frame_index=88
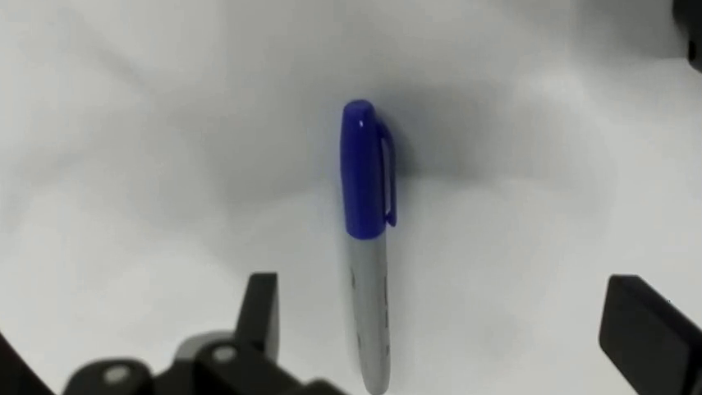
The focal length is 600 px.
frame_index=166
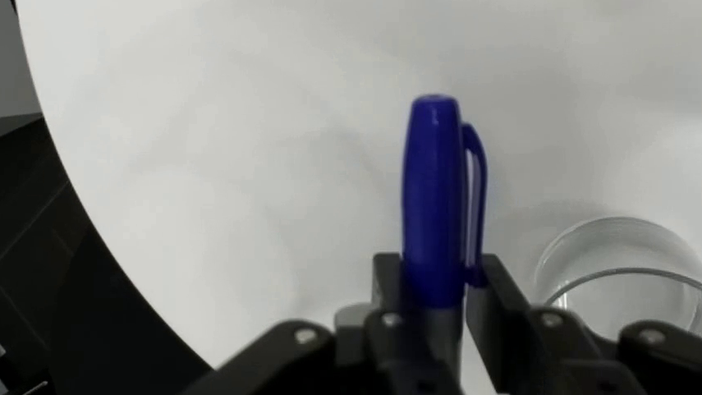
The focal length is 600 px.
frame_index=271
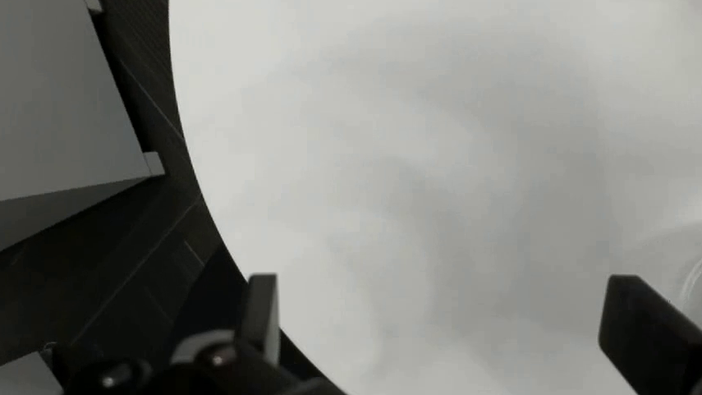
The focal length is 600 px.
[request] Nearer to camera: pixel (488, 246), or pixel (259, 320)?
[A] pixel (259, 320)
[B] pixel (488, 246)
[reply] A
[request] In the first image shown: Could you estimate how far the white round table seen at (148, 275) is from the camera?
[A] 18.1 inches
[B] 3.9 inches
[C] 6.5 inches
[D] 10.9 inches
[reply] D
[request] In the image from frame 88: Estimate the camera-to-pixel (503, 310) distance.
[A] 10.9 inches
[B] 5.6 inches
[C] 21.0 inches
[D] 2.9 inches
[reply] A
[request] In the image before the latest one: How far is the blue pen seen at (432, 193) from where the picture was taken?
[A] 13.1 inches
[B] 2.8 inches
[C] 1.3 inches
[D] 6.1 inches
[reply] D
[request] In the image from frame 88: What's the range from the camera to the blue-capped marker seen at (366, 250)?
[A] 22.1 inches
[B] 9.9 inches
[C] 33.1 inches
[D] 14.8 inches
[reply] B
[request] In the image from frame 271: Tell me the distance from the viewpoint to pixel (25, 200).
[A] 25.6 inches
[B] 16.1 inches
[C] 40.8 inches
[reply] C
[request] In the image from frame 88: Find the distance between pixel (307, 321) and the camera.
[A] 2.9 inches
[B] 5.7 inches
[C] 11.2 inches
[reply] C
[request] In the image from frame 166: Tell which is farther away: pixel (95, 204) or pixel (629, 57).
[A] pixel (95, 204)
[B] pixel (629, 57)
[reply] A
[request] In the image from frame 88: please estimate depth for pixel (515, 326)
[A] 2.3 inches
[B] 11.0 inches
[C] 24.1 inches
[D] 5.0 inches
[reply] B
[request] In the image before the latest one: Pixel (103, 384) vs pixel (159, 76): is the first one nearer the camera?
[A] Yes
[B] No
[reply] B
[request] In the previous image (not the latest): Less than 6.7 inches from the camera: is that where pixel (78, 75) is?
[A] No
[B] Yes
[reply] A
